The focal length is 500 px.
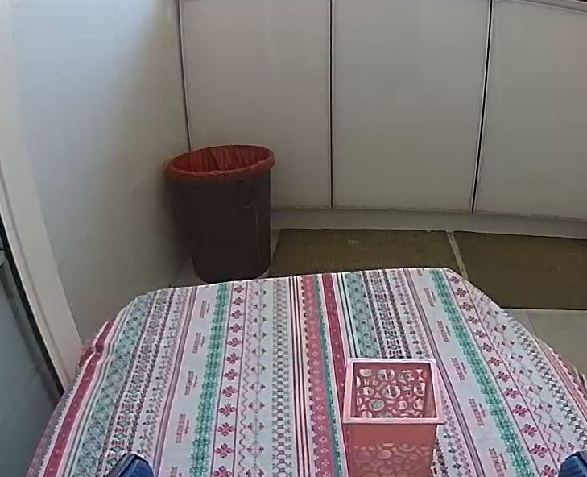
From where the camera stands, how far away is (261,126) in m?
1.339

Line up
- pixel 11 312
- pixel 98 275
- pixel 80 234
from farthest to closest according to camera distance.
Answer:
pixel 98 275
pixel 80 234
pixel 11 312

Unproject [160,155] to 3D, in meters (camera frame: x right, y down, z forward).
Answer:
(-0.328, -0.209, 1.189)

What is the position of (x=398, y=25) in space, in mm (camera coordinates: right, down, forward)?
(248, -552, 1168)

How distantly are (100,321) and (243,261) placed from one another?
1.459ft

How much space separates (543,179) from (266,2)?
0.901 metres

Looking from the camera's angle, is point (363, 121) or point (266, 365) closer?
point (266, 365)

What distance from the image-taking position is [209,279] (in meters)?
1.268

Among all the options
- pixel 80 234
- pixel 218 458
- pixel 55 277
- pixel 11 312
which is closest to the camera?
pixel 218 458

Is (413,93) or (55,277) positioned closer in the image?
(55,277)

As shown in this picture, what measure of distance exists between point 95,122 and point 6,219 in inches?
17.12

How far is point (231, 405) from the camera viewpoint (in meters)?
0.510

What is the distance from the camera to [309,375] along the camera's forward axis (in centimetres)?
54.6

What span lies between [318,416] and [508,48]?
1.085 metres

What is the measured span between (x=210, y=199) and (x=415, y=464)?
86.5 cm

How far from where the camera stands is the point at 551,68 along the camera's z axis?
114.3 cm

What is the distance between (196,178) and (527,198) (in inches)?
35.97

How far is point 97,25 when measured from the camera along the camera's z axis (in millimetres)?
821

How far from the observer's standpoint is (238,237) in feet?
3.938

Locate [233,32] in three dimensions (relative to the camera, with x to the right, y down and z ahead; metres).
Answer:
(-0.169, -0.545, 1.230)

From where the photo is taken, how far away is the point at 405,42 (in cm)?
118.4

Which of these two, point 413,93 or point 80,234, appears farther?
point 413,93

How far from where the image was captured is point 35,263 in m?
0.527
